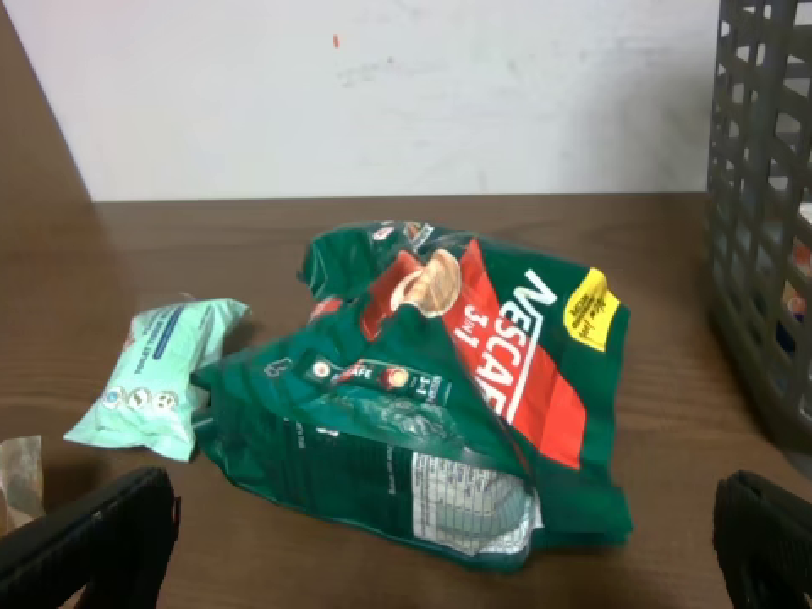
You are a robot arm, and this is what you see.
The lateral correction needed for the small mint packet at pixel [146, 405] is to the left.
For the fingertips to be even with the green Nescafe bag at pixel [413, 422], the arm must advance 11.7 centimetres.
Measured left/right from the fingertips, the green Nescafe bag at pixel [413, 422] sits 1.3 centimetres to the left.
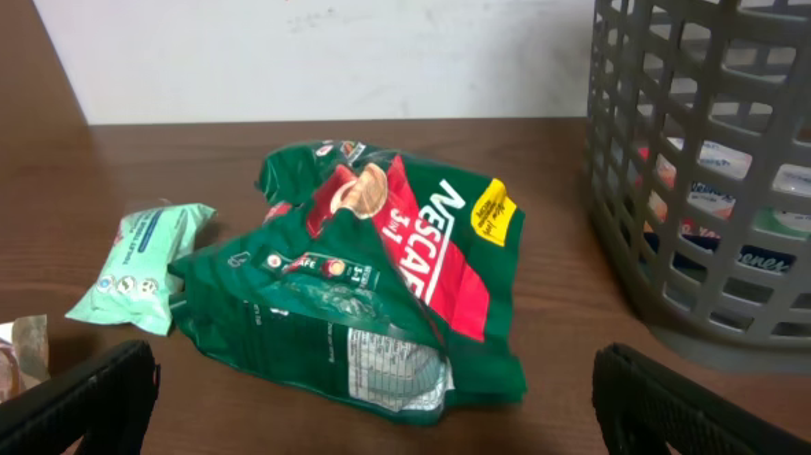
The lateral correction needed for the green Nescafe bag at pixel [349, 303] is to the left.
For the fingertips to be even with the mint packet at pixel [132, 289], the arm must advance 19.6 centimetres.
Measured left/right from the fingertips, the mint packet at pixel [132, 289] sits 17.9 centimetres to the left.
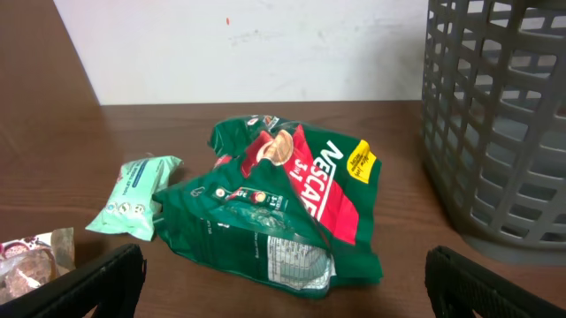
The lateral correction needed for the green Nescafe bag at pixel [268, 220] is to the left.
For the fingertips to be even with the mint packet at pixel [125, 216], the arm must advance 19.2 centimetres.
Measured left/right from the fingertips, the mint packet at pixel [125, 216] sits 18.2 centimetres to the left.
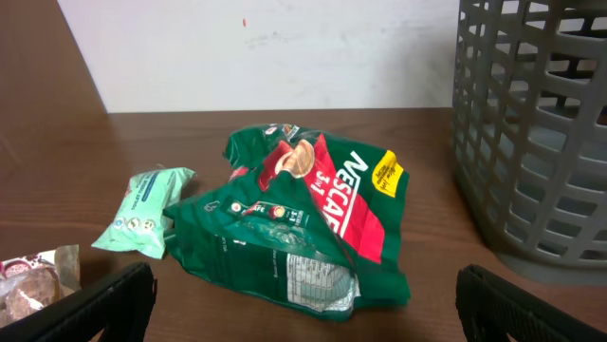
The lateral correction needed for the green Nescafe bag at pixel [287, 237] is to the left.
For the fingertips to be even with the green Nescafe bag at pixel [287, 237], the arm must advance 11.7 centimetres.
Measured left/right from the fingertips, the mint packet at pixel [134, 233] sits 18.2 centimetres to the left.
